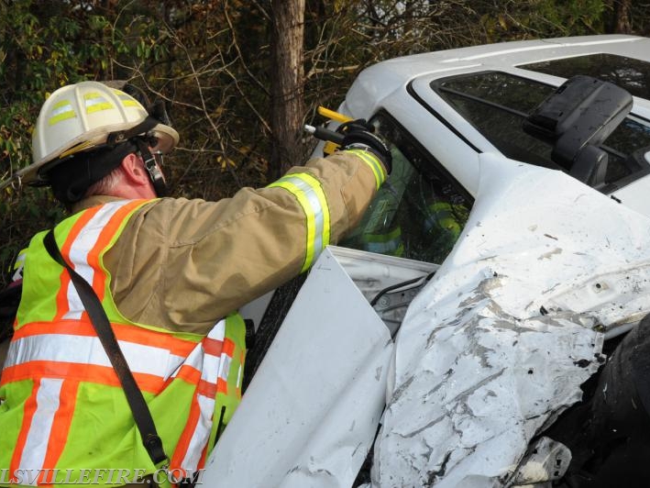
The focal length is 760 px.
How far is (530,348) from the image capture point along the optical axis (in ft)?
4.72

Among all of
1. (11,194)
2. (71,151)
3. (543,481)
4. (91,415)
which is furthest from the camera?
(11,194)

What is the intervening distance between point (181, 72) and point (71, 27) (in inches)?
34.1

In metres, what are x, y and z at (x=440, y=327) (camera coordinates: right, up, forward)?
(0.23, -0.17, 1.54)

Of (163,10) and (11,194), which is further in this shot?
(163,10)

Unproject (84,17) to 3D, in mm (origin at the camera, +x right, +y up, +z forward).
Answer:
(-1850, 1740, 5810)

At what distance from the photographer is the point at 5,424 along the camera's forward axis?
200 centimetres

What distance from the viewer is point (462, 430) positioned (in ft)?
4.49

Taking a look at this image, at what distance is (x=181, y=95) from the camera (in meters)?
5.62

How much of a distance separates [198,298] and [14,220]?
127 inches

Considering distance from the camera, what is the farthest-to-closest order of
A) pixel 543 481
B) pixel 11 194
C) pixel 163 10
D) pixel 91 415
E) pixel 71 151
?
pixel 163 10 > pixel 11 194 > pixel 71 151 > pixel 91 415 > pixel 543 481

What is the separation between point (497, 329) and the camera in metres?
1.47

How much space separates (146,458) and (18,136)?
355cm

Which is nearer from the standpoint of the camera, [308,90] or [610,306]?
[610,306]

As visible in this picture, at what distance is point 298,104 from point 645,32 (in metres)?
3.06

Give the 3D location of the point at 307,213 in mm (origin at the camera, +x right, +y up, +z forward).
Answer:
(-49, 85, 2109)

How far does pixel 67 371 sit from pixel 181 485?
485 mm

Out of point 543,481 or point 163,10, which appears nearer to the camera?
point 543,481

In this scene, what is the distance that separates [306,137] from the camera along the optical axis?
16.1 feet

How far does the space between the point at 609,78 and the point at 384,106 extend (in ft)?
2.51

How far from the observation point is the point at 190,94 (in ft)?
18.8

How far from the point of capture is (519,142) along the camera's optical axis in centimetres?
220

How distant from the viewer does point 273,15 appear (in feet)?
14.7
